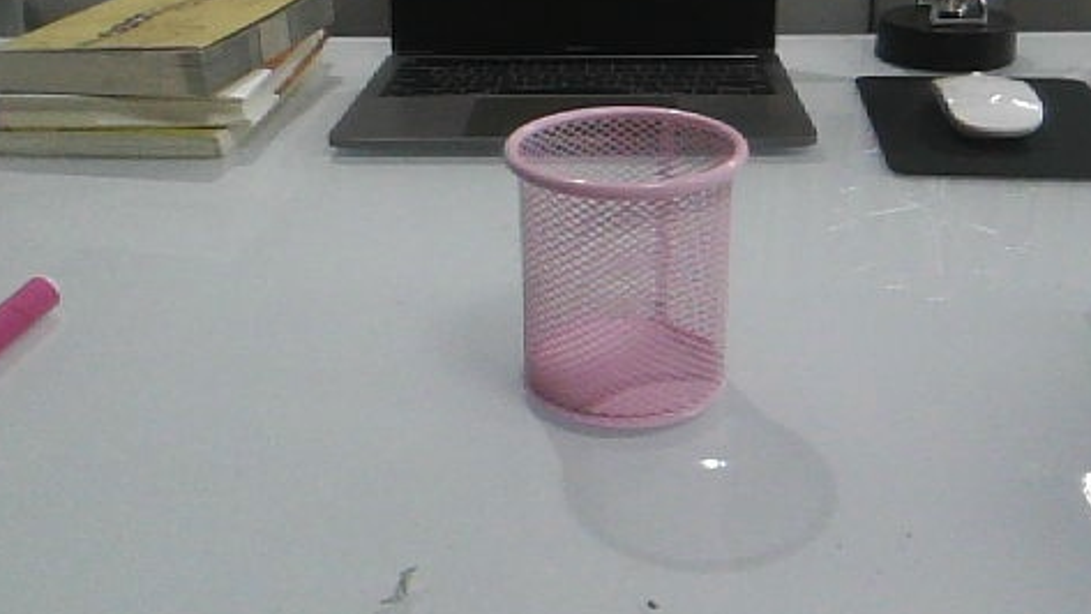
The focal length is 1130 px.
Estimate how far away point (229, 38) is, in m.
0.72
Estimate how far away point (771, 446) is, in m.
0.42
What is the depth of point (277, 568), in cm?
35.7
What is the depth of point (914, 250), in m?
0.57
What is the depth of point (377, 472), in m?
0.40
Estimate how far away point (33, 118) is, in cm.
69.8
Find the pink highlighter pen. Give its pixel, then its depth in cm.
(42, 296), 49.7 cm
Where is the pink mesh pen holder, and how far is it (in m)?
(628, 213), 0.385 m
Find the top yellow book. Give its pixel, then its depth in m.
(174, 49), 0.682 m
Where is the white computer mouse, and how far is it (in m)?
(988, 105), 0.707 m
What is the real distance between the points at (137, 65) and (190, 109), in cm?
3.9
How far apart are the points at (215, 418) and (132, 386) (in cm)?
5.0
